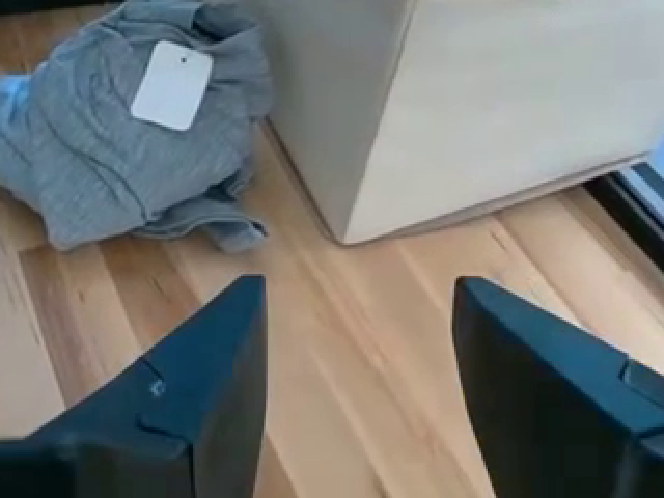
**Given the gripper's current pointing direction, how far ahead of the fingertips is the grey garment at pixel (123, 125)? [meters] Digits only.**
0.262

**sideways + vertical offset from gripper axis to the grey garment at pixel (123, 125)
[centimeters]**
11.5 left / 4.3 down

